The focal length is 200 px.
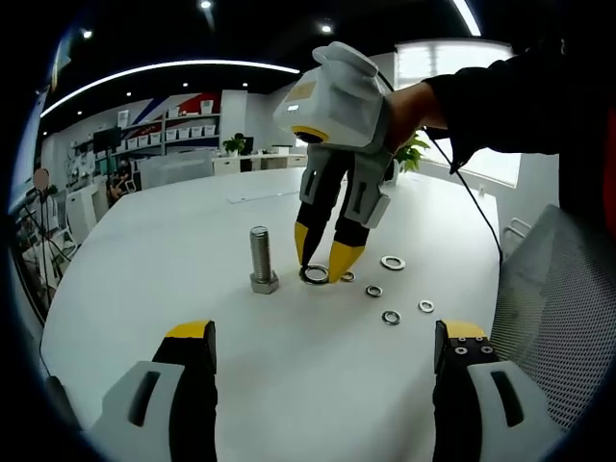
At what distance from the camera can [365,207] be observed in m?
0.164

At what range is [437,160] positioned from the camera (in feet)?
6.664

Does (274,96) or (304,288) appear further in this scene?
(274,96)

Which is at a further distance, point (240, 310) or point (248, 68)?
point (248, 68)

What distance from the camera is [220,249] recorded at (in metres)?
0.281

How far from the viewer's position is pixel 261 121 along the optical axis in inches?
205.02

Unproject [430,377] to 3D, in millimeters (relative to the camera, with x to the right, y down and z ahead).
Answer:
(88, 112, 112)

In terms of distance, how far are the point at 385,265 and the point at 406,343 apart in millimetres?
130

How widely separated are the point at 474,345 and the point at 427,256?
0.827ft

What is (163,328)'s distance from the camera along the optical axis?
135mm

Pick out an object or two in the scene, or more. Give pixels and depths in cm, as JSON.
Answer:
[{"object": "large upright bolt", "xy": [261, 261], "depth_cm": 19.4}, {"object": "large washer", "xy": [315, 274], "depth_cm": 21.9}]

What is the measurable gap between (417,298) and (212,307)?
22.0cm

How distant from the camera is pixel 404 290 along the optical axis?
0.218 meters

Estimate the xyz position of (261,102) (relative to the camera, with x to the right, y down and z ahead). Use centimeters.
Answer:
(-170.1, -397.9, 496.3)

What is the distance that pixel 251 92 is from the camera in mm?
4699

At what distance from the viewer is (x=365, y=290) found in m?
0.219

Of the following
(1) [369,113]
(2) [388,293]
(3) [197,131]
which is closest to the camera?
(1) [369,113]

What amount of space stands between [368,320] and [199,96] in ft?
20.734
